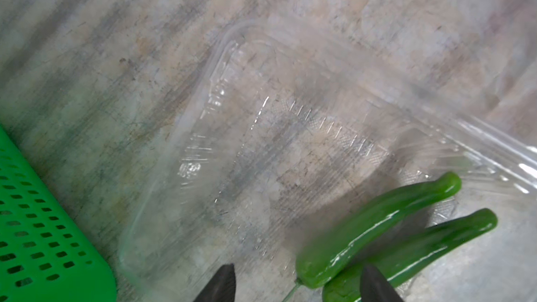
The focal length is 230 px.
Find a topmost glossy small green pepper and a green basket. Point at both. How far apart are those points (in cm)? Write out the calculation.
Topmost glossy small green pepper: pixel (324, 258), depth ≈ 13.3 cm
Green basket: pixel (41, 280), depth ≈ 12.4 cm
Offset across the image ≈ 15.2 cm
Depth offset = 13.3 - 12.4 = 0.9 cm
Straight-line distance = sqrt(offset across the image^2 + depth offset^2) = sqrt(15.2^2 + 0.9^2) = 15.2 cm
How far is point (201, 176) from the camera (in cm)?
16.3
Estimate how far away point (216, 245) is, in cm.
16.3
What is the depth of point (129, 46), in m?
0.168
